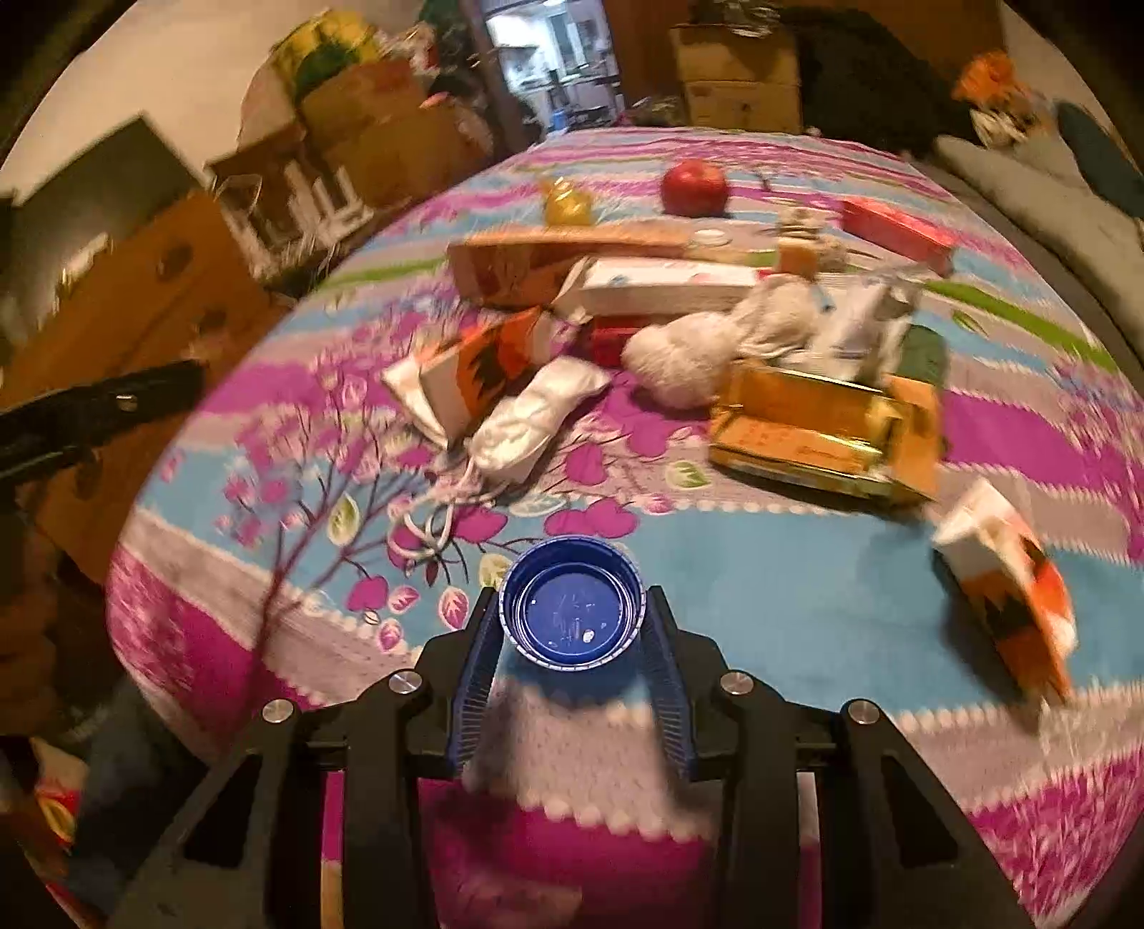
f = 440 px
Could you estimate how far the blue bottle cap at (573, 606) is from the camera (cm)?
12.2 cm.

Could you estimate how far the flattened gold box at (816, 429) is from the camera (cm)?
16.3 cm.

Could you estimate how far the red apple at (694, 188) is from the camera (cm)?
36.5 cm.

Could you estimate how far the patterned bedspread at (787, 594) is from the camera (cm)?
13.3 cm.

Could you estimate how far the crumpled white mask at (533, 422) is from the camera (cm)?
18.5 cm.

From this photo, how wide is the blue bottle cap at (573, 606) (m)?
0.039 m.

